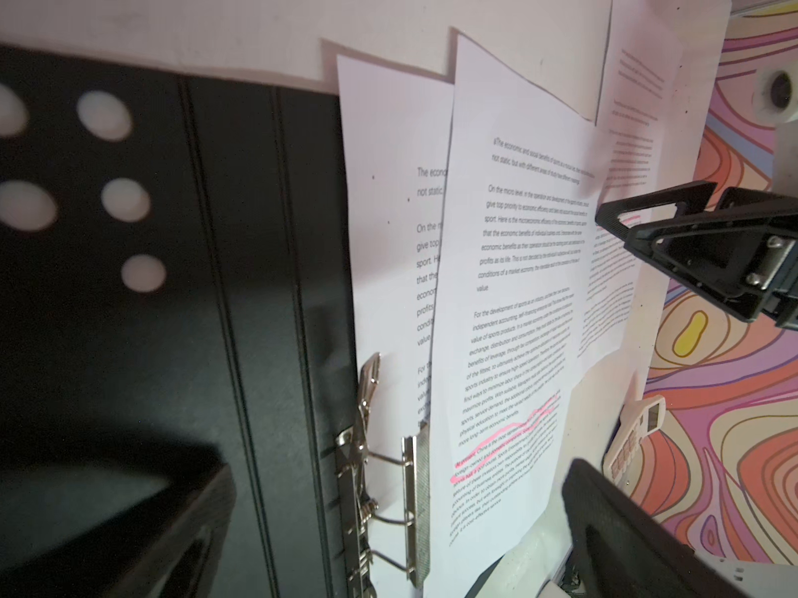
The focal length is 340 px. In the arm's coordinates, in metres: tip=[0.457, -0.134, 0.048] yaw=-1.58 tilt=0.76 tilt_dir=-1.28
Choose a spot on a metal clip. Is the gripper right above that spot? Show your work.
Metal clip: at (357, 507)
Going straight down, the gripper lands at: (323, 429)
Offset right in the image ≈ 0.008 m
Offset up in the image ≈ -0.033 m
Image right, in the arm's axes = (cos(yaw), sin(yaw)) = (cos(-1.58), sin(-1.58)) = (-0.009, -1.000)
Image up, in the arm's axes = (-sin(yaw), cos(yaw)) = (1.000, -0.009)
Move = offset right * image right + offset up * image up = 0.008 * (-0.009, -1.000) + (-0.033) * (1.000, -0.009) = (-0.033, -0.008) m
Target = tip + move = (0.457, -0.134) + (-0.033, -0.008) = (0.424, -0.142) m
Distance to move = sqrt((-0.033)^2 + (-0.008)^2) = 0.034 m
Lined up (within 0.02 m)? 0.034 >= 0.02, so no
